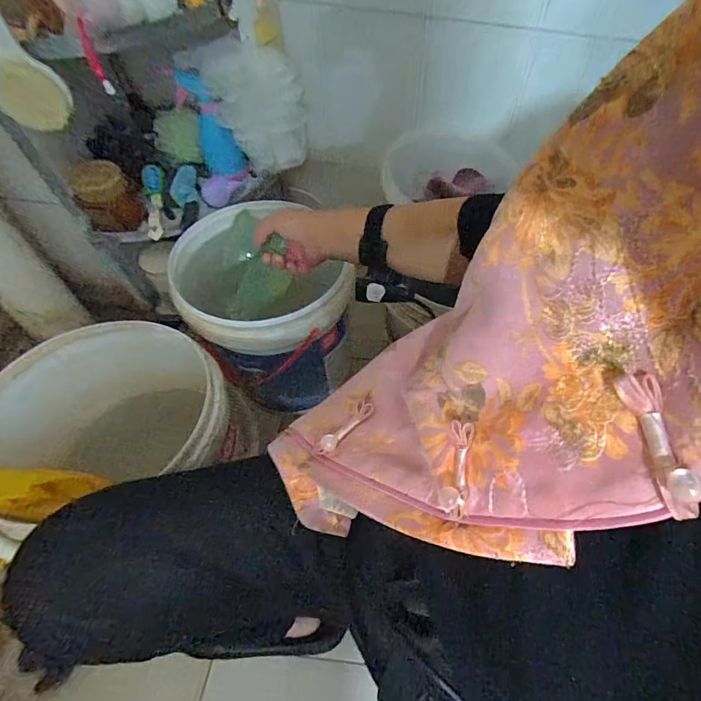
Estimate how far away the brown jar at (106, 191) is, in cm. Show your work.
Edges: (81, 160), (132, 231)
True span ≈ 15.9 cm
Apparent span = √((132 − 81)² + (231 − 160)²) = 87 px
Focal length ≈ 420 px
Distance = focal length × true span / apparent span = 420 × 15.9 / 87 = 76.8 cm
